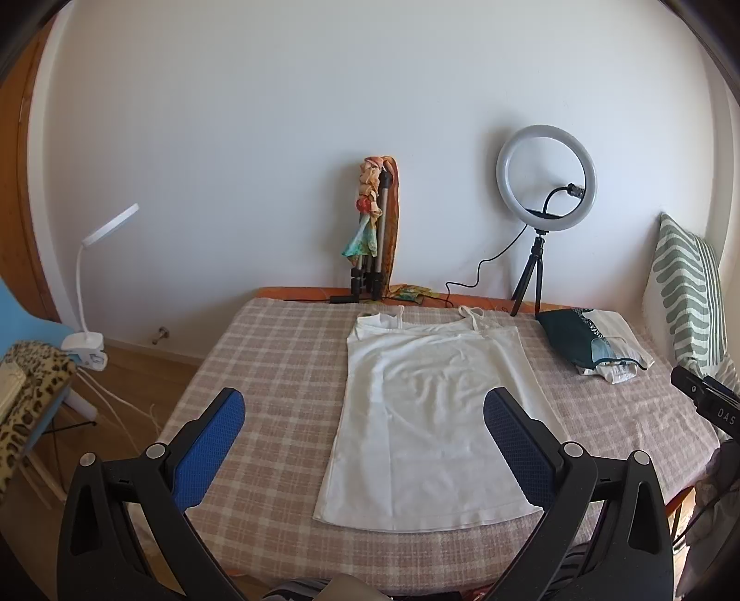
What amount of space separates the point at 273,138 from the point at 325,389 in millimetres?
554

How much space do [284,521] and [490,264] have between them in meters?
0.700

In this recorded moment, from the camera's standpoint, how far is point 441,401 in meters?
0.405

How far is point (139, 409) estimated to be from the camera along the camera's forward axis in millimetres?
708

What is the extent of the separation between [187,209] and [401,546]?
0.853m

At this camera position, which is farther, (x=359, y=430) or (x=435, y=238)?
(x=435, y=238)

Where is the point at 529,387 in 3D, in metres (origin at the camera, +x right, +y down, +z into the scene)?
(0.289, 0.143, 0.421)

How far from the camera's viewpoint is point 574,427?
338 mm

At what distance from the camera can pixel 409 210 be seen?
627 mm

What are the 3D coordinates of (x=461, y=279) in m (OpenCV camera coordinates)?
(0.252, -0.069, 0.709)

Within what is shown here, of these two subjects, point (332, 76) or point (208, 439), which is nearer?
point (208, 439)

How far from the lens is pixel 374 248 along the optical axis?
2.002ft

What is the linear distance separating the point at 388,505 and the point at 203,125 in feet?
2.798

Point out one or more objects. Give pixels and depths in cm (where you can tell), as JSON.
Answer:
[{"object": "checked tablecloth", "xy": [277, 370], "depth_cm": 46.1}, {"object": "leopard-print chair", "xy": [23, 393]}, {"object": "white clip lamp", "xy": [92, 351]}, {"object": "scarf", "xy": [370, 230], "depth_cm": 58.9}]

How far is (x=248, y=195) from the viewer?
0.622 metres

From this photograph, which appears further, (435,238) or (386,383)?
(435,238)

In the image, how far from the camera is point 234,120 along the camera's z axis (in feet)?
1.720

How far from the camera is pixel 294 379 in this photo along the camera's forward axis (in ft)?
1.456
